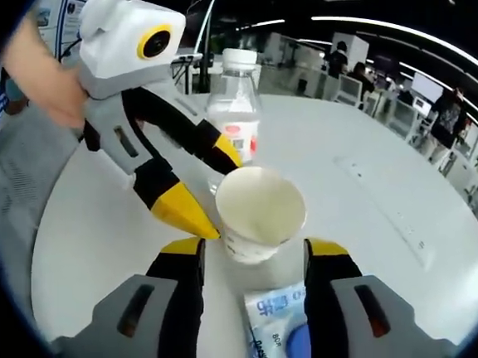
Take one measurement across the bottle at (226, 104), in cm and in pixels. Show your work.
Physical size ≈ 5.3 cm
Edge pixels: (207, 102), (260, 109)
Size in the image = √((260 − 207)² + (109 − 102)²) = 53 px
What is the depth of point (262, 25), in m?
3.654
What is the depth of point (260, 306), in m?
0.112
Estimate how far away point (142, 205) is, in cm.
19.1
